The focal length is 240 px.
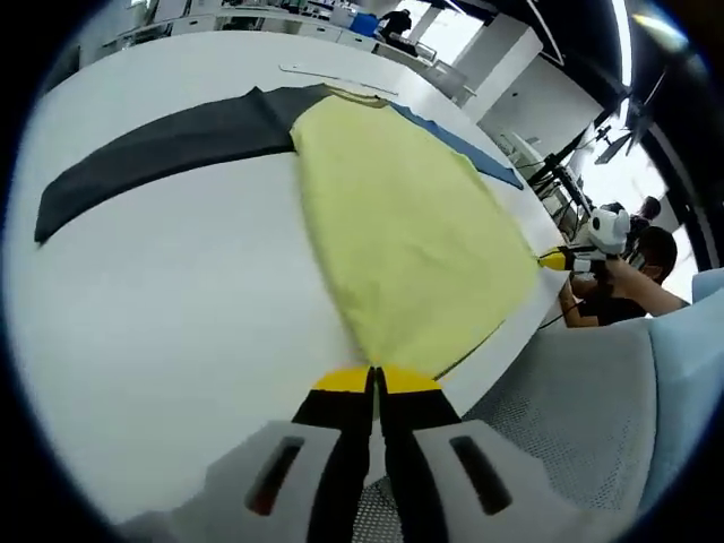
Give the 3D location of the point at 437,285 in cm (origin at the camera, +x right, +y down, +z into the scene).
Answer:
(5.6, 1.9, 20.5)

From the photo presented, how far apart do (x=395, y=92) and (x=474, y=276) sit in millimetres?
506

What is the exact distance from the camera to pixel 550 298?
1.052 ft

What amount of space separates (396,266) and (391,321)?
0.05 metres

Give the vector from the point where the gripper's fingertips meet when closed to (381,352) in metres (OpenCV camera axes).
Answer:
(0.008, 0.008, 0.028)

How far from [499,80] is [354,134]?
463.7 cm

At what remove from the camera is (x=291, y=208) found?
0.576 feet

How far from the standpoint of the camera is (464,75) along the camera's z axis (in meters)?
2.03

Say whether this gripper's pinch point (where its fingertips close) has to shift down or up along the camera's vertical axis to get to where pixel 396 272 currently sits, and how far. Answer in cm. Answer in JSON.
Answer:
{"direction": "up", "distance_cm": 4.4}

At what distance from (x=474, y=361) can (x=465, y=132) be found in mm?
607

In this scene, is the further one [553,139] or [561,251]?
[553,139]

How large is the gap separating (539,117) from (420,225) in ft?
16.98

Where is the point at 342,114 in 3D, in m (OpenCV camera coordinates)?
(-0.043, -0.205, 0.280)

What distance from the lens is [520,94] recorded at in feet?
10.56

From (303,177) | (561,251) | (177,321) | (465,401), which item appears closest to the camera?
(177,321)

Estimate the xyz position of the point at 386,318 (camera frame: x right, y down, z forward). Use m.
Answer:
(0.009, 0.038, 0.165)

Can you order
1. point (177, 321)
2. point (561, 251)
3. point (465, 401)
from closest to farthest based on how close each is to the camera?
point (177, 321)
point (465, 401)
point (561, 251)

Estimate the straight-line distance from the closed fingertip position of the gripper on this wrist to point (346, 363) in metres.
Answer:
0.02

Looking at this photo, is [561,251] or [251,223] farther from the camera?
[561,251]

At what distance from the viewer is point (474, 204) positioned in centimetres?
32.5

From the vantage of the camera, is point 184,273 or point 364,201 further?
point 364,201

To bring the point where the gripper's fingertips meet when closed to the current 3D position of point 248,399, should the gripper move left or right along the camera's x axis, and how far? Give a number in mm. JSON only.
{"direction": "left", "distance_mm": 66}

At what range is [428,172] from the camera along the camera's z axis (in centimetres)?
30.3

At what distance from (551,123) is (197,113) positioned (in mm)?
5248

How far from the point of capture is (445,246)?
0.24 meters

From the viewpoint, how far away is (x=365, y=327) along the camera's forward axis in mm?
155

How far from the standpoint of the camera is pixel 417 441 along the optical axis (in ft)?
0.18
